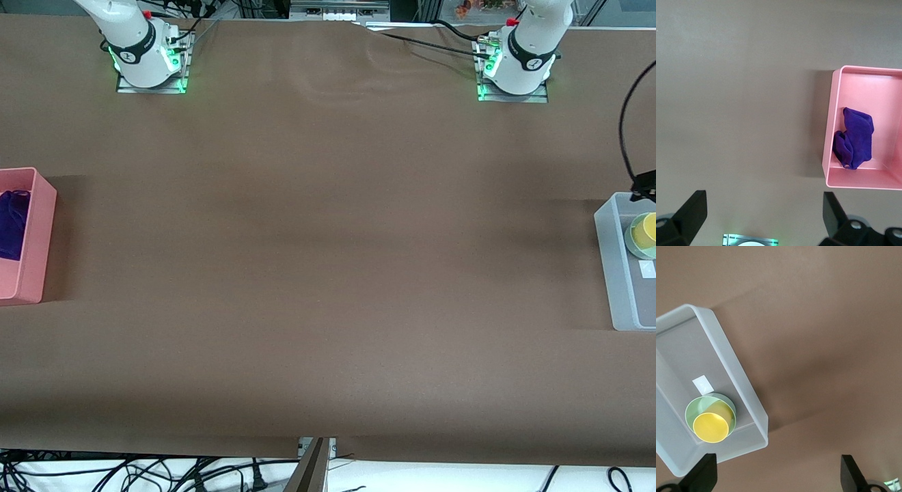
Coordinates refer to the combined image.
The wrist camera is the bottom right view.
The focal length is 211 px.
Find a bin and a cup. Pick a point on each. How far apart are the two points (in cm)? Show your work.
Bin: pixel (735, 373), depth ~ 43.2 cm
Cup: pixel (711, 427), depth ~ 44.4 cm
Gap in the image plane ~ 12.6 cm
Depth gap = 44.4 - 43.2 = 1.2 cm
Total distance = sqrt(gap in the image plane**2 + depth gap**2) = sqrt(12.6**2 + 1.2**2) = 12.7 cm
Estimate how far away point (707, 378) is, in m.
0.510
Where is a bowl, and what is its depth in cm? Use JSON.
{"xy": [698, 407], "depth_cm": 51.5}
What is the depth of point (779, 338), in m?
0.477
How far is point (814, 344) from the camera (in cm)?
48.3
